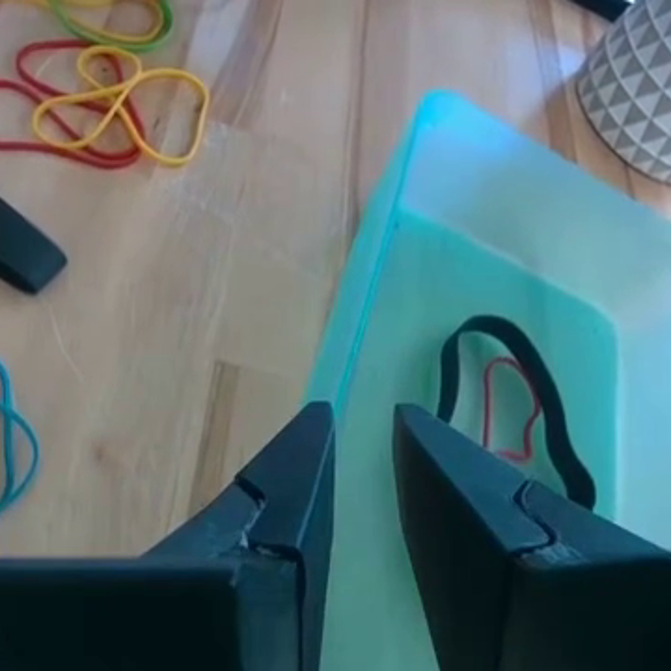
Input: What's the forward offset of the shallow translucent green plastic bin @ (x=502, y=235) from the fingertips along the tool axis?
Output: 238 mm
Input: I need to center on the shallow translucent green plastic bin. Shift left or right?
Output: right
